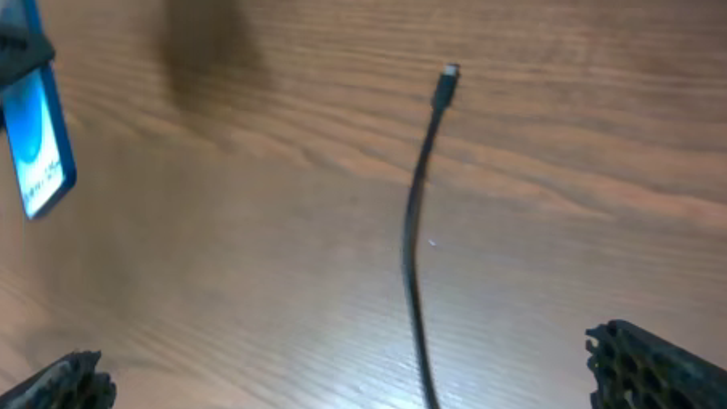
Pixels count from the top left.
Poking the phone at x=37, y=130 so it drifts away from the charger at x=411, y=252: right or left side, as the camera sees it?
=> right
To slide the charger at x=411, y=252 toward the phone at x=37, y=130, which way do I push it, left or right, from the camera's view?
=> left
